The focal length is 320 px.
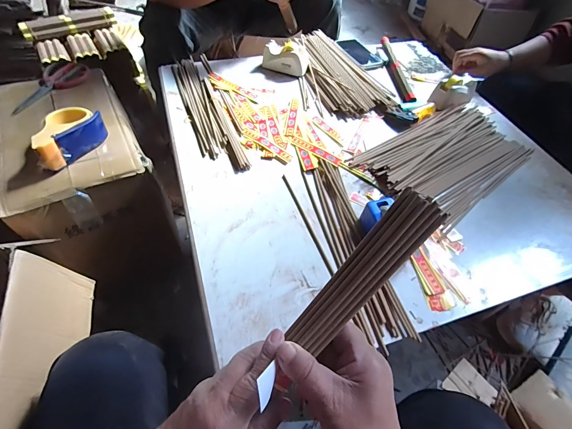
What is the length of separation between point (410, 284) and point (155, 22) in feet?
3.086

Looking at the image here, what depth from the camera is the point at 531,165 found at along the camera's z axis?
0.680 m

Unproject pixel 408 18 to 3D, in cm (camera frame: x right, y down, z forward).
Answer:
(82.6, -131.9, 213.7)

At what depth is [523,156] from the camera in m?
0.695

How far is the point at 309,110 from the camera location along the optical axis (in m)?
0.743

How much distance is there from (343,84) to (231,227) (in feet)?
1.621

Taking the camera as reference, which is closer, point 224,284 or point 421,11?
point 224,284

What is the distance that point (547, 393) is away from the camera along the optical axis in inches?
23.32

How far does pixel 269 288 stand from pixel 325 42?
29.48 inches

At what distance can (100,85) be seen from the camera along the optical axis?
0.817m

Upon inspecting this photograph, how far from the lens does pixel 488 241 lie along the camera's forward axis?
1.837 feet

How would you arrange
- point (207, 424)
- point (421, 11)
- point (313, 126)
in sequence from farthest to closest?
1. point (421, 11)
2. point (313, 126)
3. point (207, 424)

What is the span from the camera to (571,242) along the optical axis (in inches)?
22.38

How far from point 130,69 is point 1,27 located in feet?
1.836

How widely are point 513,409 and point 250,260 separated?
0.570 meters

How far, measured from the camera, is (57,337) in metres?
0.500

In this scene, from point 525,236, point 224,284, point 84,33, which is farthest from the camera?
point 84,33

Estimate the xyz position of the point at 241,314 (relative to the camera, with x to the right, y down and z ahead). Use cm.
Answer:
(-6.4, 14.2, 45.2)

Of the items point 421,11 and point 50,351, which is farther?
point 421,11

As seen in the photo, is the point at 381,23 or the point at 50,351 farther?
the point at 381,23

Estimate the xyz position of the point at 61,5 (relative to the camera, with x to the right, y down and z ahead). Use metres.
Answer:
(-1.149, -1.065, 1.619)

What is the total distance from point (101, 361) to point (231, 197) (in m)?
0.309

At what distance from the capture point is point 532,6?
159.4 cm
